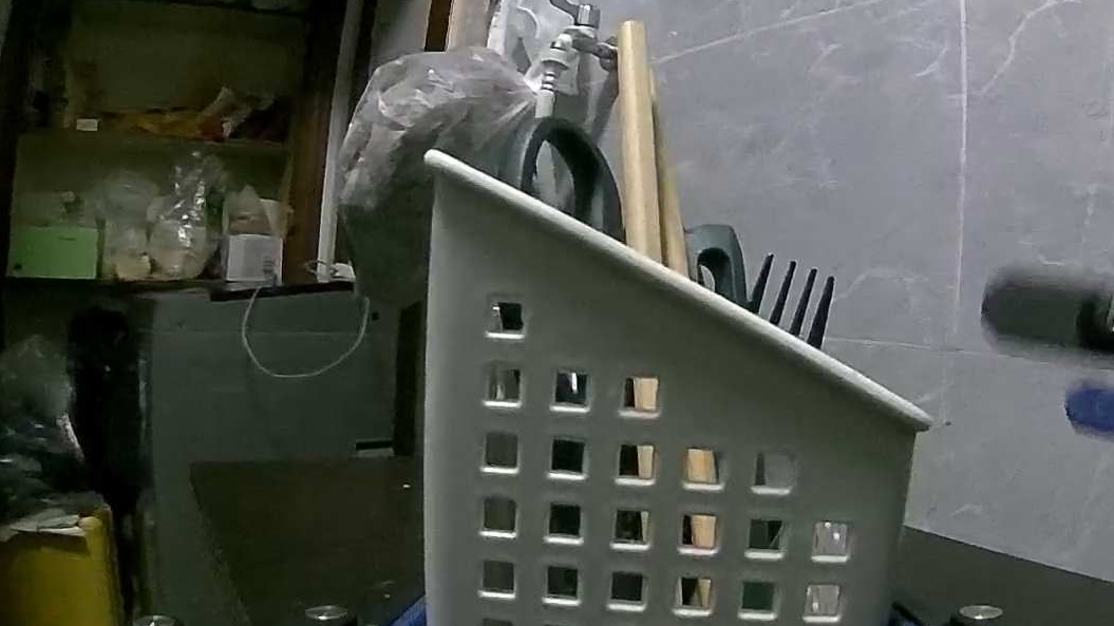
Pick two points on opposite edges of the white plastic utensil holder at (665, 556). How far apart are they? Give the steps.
Physical span ≈ 7.2 cm
Opposite edges: (425, 473), (910, 479)
Apparent span = √((910 - 425)² + (479 - 473)²) = 485 px
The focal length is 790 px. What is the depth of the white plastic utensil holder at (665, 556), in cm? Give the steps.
Depth = focal length × physical span / apparent span = 790 × 7.2 / 485 = 11.7 cm
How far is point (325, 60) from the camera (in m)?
1.882
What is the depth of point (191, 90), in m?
1.745
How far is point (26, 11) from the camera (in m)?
1.379
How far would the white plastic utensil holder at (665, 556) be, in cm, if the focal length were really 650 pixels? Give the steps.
Depth = focal length × physical span / apparent span = 650 × 7.2 / 485 = 9.6 cm
